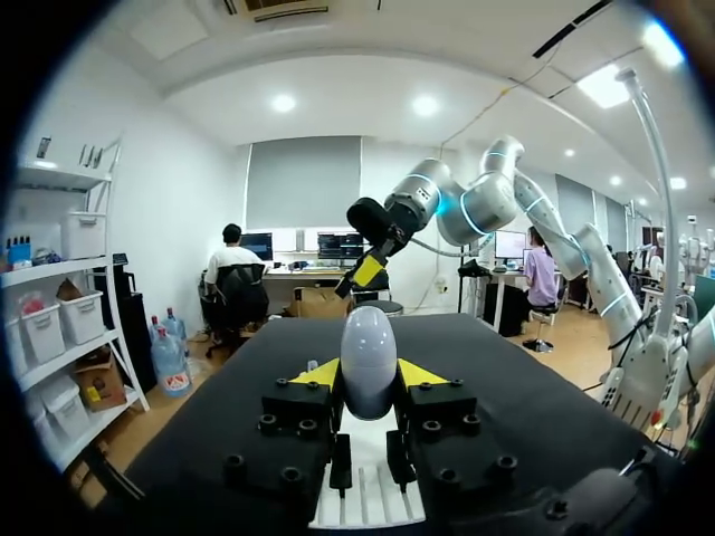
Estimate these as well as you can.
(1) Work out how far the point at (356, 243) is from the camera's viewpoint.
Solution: 282.0 cm
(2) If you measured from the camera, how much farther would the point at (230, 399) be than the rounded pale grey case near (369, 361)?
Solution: 20.8 cm
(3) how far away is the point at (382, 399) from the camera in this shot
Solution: 8.9 cm
